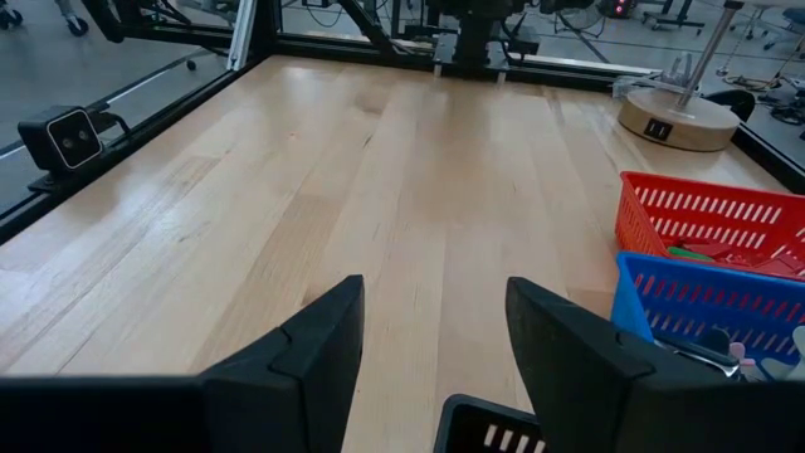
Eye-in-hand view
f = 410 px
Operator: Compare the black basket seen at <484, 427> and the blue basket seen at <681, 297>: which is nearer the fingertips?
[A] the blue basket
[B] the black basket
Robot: [B]
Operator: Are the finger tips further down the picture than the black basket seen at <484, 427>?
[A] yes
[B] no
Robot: [B]
